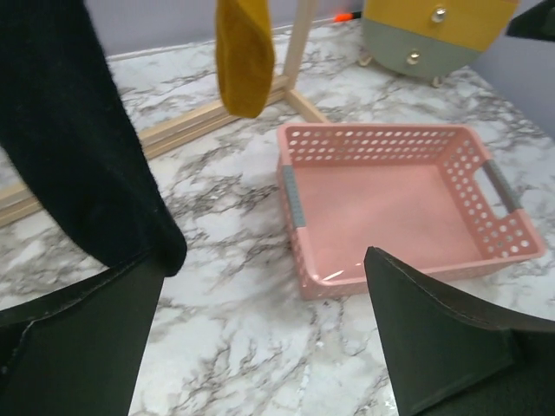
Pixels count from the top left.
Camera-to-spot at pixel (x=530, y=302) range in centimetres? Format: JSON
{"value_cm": 45.2}
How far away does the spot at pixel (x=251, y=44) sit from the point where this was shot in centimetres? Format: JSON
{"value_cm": 18.6}
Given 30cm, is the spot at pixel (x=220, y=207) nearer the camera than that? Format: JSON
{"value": false}
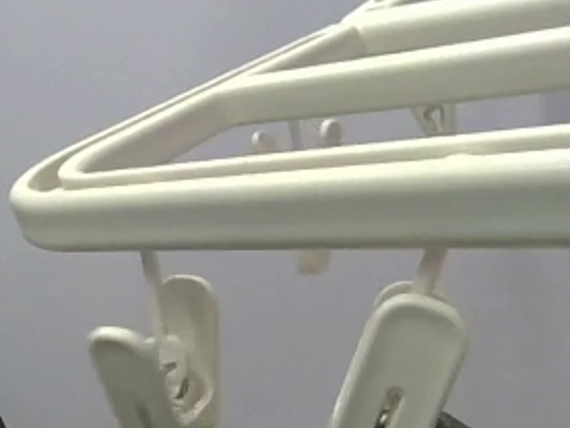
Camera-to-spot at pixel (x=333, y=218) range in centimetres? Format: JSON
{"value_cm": 12.9}
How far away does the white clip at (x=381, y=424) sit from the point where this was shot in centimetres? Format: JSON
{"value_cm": 12.0}
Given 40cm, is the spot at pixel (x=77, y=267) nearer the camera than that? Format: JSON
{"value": false}
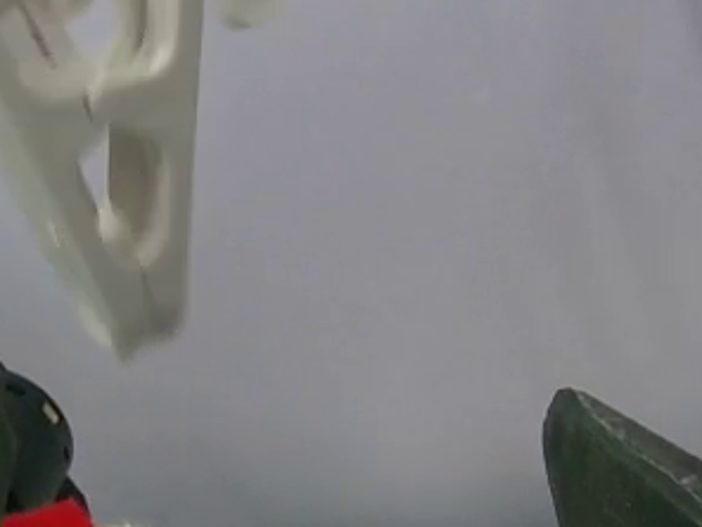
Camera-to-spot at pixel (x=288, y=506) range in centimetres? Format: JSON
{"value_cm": 75.7}
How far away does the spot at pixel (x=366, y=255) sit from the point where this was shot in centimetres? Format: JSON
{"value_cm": 63.8}
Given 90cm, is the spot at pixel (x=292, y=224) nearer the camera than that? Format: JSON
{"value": true}
